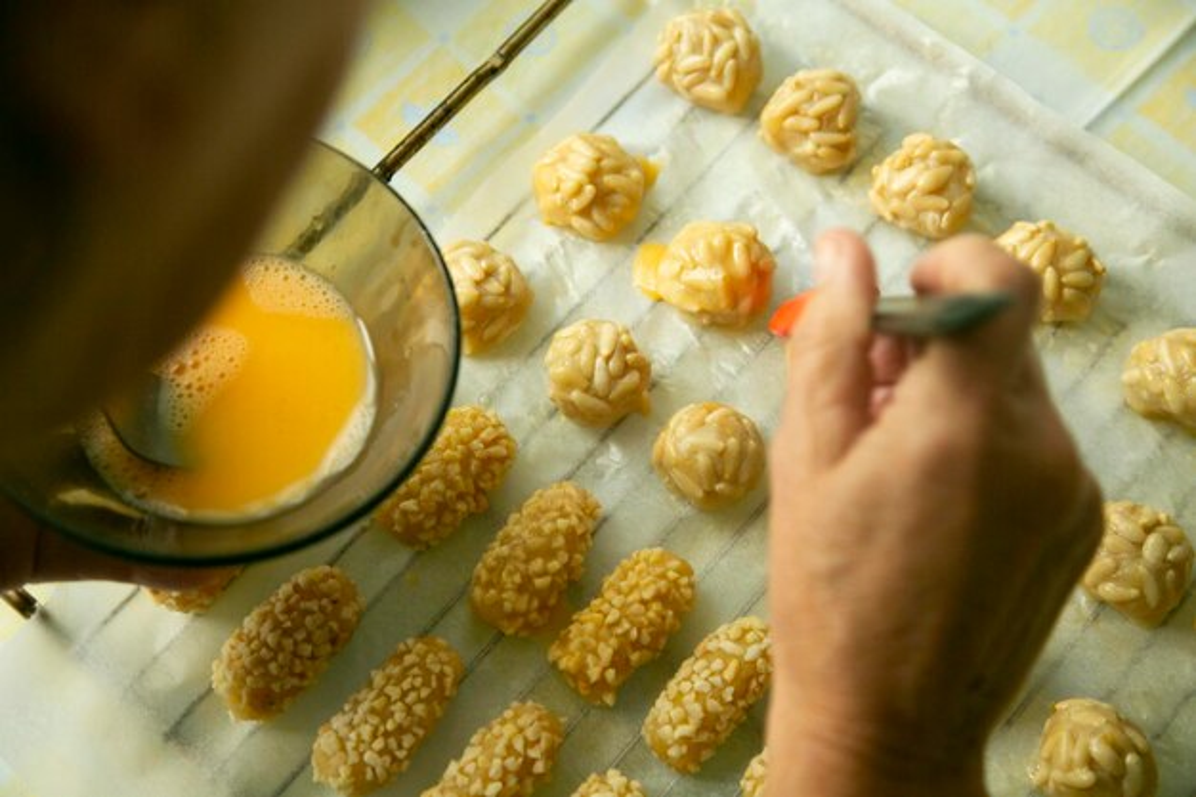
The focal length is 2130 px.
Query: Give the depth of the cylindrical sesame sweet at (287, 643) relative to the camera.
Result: 553mm
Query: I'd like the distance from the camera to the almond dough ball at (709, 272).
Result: 584mm
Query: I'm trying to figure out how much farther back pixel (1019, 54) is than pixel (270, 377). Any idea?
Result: 116mm
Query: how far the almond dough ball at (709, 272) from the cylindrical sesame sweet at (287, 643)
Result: 151mm
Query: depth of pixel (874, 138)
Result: 623mm
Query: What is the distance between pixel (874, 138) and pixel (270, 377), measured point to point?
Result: 202mm
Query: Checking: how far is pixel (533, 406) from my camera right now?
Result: 596mm
